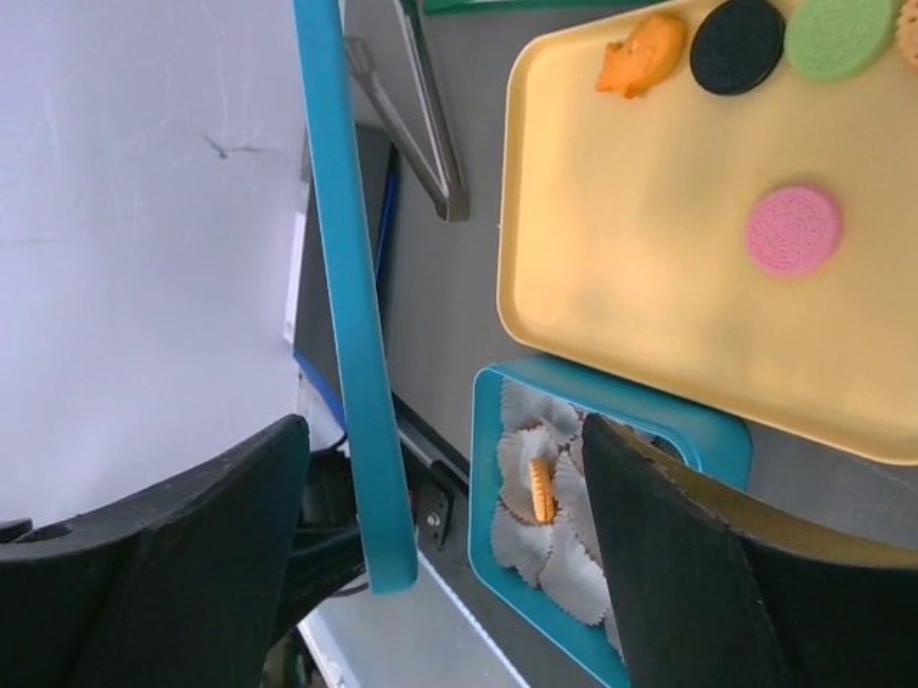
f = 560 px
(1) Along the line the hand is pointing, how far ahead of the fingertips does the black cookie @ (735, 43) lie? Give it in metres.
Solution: 0.223 metres along the approach axis.
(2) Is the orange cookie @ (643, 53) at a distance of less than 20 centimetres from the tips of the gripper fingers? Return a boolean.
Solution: false
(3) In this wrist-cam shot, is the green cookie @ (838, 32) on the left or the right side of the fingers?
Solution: It's right for the green cookie @ (838, 32).
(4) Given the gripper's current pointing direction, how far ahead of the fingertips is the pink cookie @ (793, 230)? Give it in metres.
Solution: About 0.145 metres along the axis.
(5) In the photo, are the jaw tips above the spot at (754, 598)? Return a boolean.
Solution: True.
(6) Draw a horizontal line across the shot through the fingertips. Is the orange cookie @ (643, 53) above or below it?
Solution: In the shot, the orange cookie @ (643, 53) is above the fingertips.
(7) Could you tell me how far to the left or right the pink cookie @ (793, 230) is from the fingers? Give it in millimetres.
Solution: 173 millimetres to the right.
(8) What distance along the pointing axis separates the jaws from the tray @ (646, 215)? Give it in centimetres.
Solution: 21.0 centimetres ahead.
